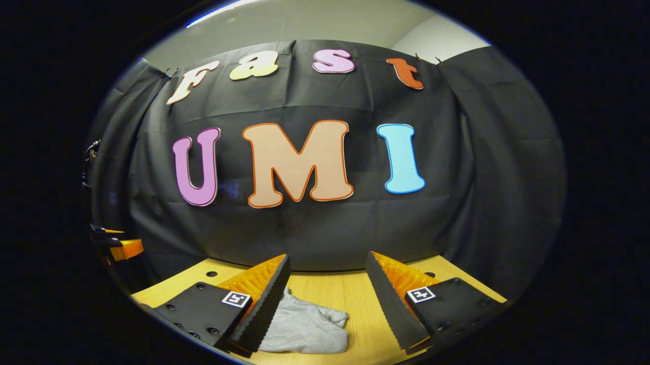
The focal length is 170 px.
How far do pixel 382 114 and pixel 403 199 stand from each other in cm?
38.8

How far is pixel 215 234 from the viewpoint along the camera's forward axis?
1.636ft

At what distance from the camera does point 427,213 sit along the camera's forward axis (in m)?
0.523

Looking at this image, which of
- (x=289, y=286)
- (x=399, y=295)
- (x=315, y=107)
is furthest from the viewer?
(x=315, y=107)

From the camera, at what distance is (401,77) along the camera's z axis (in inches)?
23.72

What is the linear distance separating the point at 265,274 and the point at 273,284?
16mm

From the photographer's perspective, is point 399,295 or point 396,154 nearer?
point 399,295

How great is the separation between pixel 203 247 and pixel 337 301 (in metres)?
0.573

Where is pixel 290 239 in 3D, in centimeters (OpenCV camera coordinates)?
(-11.8, 20.4, 52.0)

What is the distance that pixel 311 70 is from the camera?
561 millimetres

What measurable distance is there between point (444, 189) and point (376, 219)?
32.8 cm

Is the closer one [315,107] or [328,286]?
[328,286]

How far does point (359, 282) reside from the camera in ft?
1.589

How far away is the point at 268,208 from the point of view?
511 mm

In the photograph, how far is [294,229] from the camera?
519mm

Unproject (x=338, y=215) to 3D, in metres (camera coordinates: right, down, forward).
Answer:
(0.044, 0.108, 0.524)

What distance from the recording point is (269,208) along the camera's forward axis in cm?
51.1

